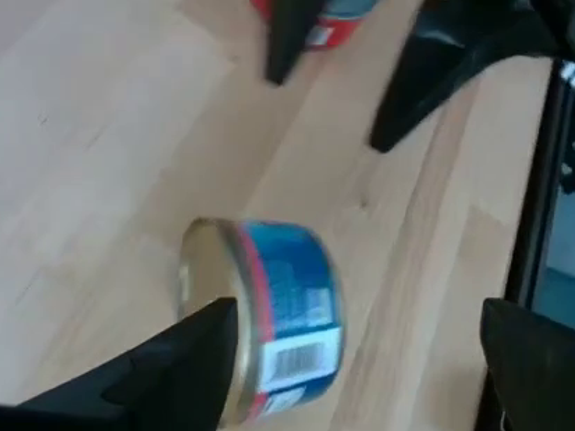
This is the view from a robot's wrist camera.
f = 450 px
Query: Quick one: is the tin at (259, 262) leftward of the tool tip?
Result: Yes.
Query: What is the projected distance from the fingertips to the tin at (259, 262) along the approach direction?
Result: 0.05 metres.
